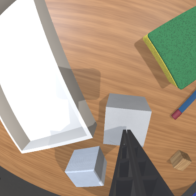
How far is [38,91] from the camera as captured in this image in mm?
197

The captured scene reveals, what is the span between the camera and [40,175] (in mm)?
278

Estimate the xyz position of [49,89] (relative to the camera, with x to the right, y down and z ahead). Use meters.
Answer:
(-0.071, -0.013, 0.192)

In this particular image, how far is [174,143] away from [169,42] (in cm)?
16.2

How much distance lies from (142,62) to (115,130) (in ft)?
0.294

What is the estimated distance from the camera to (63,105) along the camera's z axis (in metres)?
0.197

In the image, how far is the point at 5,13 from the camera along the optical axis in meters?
0.164

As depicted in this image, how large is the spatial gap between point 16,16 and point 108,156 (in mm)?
279

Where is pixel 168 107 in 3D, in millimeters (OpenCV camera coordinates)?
(99, 13, 175)

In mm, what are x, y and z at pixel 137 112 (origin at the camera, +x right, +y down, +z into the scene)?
(41, 15, 135)

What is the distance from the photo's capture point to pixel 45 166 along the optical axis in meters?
0.260

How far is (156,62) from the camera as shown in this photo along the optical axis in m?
0.159

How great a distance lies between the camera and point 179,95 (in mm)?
167

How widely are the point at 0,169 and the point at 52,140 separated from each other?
94.97 inches

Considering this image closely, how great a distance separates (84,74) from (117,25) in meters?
0.077

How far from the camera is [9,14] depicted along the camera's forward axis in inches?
6.43

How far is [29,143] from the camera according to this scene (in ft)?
0.749
